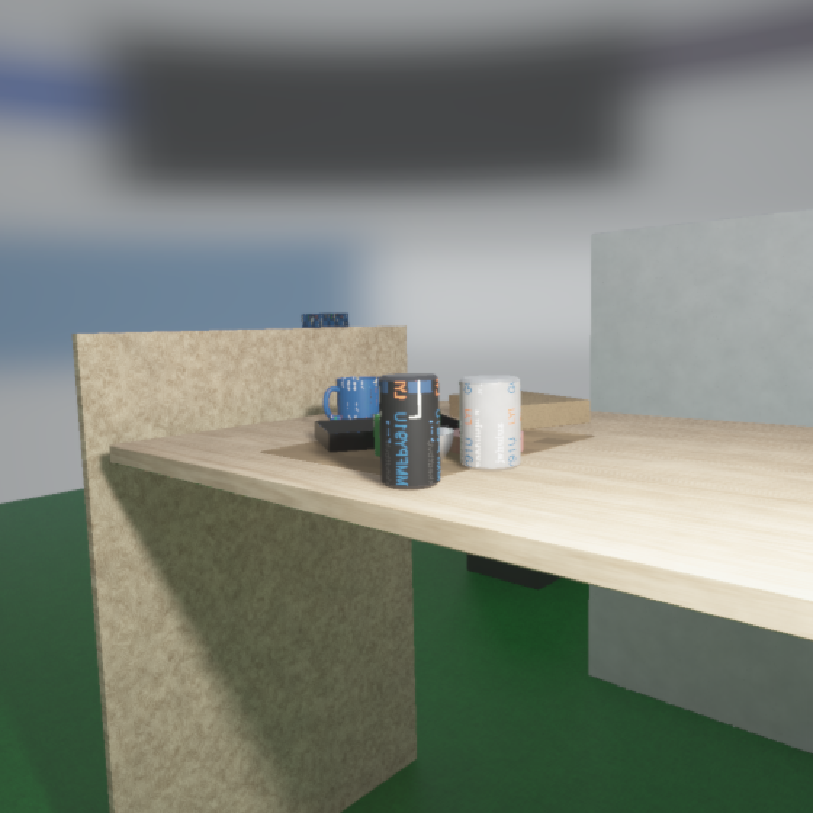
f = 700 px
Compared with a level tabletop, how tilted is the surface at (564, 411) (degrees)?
90 deg

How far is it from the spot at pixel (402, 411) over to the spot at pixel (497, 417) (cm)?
14 cm

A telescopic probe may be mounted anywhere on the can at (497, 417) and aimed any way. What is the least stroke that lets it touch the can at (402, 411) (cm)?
6 cm

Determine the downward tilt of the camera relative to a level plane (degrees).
7 deg

